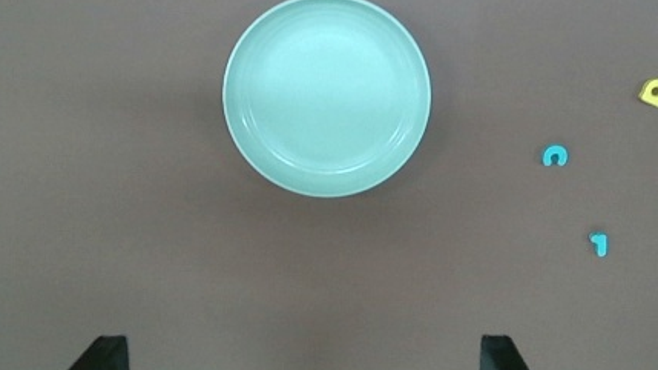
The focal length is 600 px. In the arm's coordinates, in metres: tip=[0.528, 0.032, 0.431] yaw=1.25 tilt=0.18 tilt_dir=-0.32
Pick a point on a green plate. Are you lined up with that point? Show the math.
Green plate: at (327, 94)
Going straight down, the gripper lands at: (332, 68)
Gap right in the picture ~ -0.005 m
Gap up in the picture ~ -0.025 m
Picture right, in the arm's axes = (cos(yaw), sin(yaw)) = (cos(1.25), sin(1.25)) = (0.315, 0.949)
Picture up, in the arm's axes = (-sin(yaw), cos(yaw)) = (-0.949, 0.315)
Move = gap right * picture right + gap up * picture up = -0.005 * (0.315, 0.949) + (-0.025) * (-0.949, 0.315) = (0.022, -0.013) m
Target = tip + move = (0.528, 0.032) + (0.022, -0.013) = (0.550, 0.019) m
Distance to move = sqrt(0.022**2 + (-0.013)**2) = 0.026 m
Lined up (within 0.02 m)? 0.026 >= 0.02, so no
